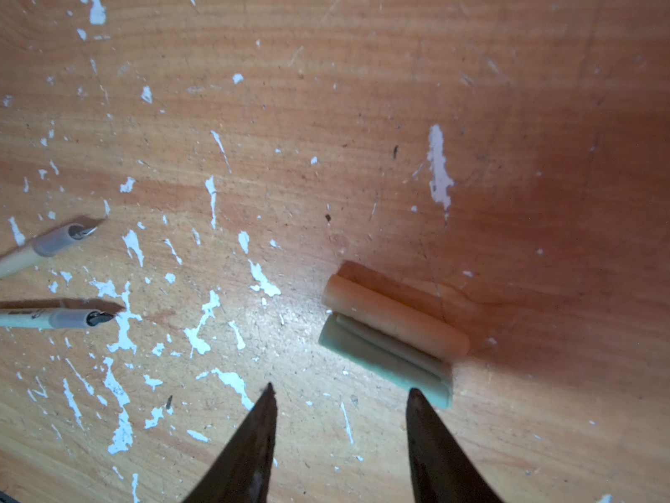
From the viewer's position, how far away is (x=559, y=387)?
0.349 feet

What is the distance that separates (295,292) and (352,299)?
1.27 inches

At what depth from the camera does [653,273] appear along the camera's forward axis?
0.091 metres

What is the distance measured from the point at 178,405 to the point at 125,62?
0.571 feet

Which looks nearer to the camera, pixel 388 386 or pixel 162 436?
pixel 388 386

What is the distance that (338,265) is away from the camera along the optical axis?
124 mm

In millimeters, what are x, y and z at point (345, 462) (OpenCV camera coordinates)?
(5, 98, 143)

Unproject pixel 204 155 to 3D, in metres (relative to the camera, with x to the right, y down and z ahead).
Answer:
(-0.061, -0.042, 0.133)

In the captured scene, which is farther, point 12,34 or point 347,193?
point 12,34

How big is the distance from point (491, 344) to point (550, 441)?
4.3cm

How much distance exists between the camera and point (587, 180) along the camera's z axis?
91 millimetres

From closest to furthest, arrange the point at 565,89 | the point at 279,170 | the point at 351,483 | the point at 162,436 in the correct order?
the point at 565,89, the point at 279,170, the point at 351,483, the point at 162,436

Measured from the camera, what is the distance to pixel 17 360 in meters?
0.214

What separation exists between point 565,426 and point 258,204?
151mm

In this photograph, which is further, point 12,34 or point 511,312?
point 12,34

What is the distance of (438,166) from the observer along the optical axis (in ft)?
0.340

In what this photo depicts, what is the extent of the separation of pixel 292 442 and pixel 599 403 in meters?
0.136

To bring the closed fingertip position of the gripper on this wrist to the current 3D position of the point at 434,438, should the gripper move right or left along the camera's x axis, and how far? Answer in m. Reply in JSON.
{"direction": "right", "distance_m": 0.024}

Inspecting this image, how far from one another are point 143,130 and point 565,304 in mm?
197

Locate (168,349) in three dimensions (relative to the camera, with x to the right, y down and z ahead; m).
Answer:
(-0.095, 0.052, 0.165)

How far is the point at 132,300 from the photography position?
0.166 m

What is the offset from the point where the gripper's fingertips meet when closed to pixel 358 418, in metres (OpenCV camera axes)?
(0.010, 0.026, 0.040)

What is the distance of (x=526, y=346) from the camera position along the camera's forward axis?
0.351 feet

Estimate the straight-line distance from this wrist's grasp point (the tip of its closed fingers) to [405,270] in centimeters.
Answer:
5.3

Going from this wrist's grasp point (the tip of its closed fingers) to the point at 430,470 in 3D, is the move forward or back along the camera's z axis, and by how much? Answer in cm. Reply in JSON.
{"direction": "back", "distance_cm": 2.2}

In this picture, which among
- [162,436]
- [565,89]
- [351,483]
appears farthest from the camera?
[162,436]

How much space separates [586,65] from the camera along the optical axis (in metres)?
0.085
